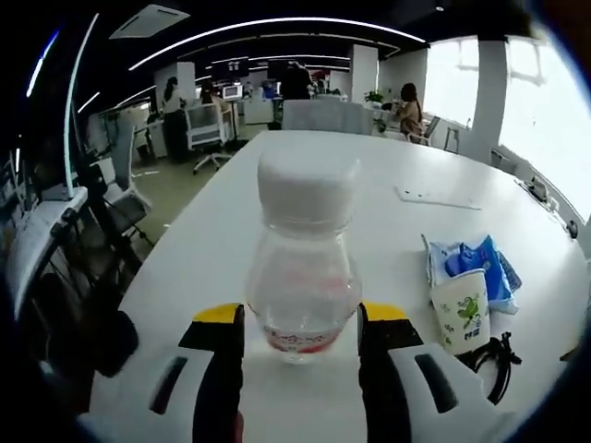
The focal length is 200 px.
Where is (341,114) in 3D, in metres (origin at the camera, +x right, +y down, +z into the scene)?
(0.209, -0.546, 0.897)

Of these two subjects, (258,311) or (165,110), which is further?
(165,110)

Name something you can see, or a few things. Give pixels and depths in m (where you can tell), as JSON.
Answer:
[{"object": "white table", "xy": [392, 235], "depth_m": 0.289}, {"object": "blue packet", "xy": [480, 263]}, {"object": "coiled black cable", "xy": [494, 355]}, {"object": "clear plastic bottle", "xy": [303, 277]}, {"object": "paper cup", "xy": [462, 309]}, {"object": "flat white sheet", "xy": [434, 196], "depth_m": 0.399}]

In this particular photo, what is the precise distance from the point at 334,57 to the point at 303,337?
615.7cm

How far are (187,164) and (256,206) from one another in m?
2.98

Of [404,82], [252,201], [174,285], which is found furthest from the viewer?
[404,82]

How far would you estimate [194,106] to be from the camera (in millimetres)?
1830

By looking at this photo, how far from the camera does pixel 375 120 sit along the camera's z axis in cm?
293.1

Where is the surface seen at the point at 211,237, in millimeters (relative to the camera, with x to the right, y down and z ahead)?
(-139, 28, 279)

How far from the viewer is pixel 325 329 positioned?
0.08m

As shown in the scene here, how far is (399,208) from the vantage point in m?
0.35

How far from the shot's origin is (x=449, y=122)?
2.46 metres

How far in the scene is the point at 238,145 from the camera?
2946mm

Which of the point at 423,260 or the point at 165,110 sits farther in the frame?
the point at 165,110

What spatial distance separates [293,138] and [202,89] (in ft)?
7.25

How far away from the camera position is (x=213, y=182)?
43.0cm

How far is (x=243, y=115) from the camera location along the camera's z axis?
175.09 inches

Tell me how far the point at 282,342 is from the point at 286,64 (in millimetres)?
3481
